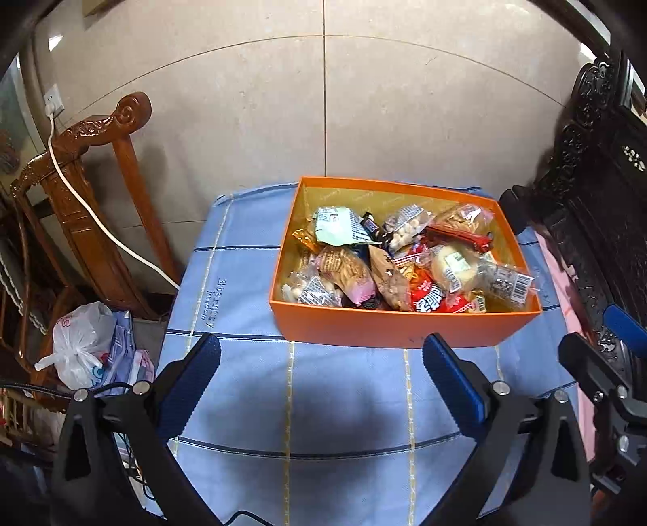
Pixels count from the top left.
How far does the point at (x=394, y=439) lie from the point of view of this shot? 9.8 in
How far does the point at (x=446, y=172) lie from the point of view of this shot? 17.6 in
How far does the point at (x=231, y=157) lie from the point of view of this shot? 17.3 in
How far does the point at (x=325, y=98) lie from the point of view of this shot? 13.7 in
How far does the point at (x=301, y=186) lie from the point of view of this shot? 14.1 in
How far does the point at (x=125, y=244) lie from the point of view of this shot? 25.4 in
